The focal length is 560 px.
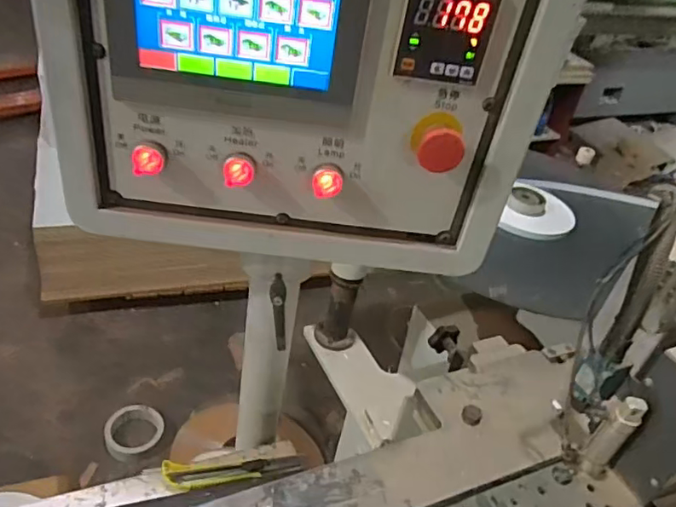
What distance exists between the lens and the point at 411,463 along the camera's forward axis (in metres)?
0.708

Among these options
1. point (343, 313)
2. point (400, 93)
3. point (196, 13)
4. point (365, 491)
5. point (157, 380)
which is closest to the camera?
point (196, 13)

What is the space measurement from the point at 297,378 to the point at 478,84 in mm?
1373

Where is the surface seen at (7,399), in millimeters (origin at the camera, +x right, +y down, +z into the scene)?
(-1018, 449, 1671)

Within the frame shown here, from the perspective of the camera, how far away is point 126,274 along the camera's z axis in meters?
1.983

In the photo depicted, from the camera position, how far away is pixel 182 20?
1.438ft

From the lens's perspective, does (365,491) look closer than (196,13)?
No

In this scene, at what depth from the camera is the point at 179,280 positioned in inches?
81.39

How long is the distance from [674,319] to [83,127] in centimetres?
73.2

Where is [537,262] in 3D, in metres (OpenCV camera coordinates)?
(0.467, 0.023, 1.342)

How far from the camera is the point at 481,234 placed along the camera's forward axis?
55.7 cm

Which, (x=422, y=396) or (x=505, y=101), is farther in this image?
(x=422, y=396)

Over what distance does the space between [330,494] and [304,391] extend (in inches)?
42.98

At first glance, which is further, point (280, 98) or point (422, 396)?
point (422, 396)

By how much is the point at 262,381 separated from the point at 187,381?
4.050 feet

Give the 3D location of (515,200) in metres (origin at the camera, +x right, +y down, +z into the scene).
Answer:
(0.389, -0.115, 1.262)

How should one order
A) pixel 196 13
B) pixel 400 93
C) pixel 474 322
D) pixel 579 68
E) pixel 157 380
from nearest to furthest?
pixel 196 13 < pixel 400 93 < pixel 474 322 < pixel 157 380 < pixel 579 68

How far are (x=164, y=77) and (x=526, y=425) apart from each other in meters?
0.641

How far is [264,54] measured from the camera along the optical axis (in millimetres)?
455

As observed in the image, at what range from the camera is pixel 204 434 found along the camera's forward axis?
5.095 feet

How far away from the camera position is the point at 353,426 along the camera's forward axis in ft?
3.823

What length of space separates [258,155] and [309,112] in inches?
2.39

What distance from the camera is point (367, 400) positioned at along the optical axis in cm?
116.3
